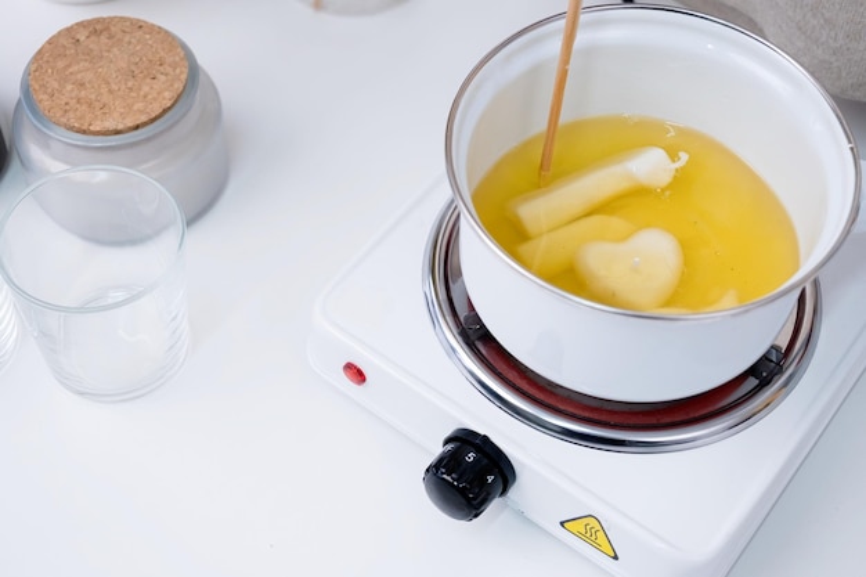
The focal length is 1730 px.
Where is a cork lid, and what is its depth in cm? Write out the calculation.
Position in the image: (108, 75)
Edge pixels: (31, 86), (188, 64)
Size in pixels = sqrt((188 - 31)**2 + (86 - 64)**2) = 159 px
Actual size ~ 7.7 cm
Depth = focal length * actual size / size in pixels = 1730 * 7.7 / 159 = 83.8 cm
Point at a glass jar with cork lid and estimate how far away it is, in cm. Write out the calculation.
Position in the image: (123, 108)
Edge pixels: (24, 72), (226, 150)
Size in pixels = sqrt((226 - 24)**2 + (150 - 72)**2) = 217 px
Actual size ~ 10.4 cm
Depth = focal length * actual size / size in pixels = 1730 * 10.4 / 217 = 82.9 cm
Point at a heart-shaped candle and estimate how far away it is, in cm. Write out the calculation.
Position in the image: (632, 269)
Edge pixels: (577, 273), (682, 264)
Size in pixels = sqrt((682 - 577)**2 + (273 - 264)**2) = 105 px
Actual size ~ 4.6 cm
Depth = focal length * actual size / size in pixels = 1730 * 4.6 / 105 = 75.8 cm
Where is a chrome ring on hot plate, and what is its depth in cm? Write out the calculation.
Position in the image: (601, 411)
Edge pixels: (437, 334), (775, 406)
Size in pixels = sqrt((775 - 437)**2 + (406 - 334)**2) = 346 px
Actual size ~ 15.3 cm
Depth = focal length * actual size / size in pixels = 1730 * 15.3 / 346 = 76.5 cm
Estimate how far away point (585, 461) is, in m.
0.749
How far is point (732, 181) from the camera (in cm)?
80.0
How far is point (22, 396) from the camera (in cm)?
82.0
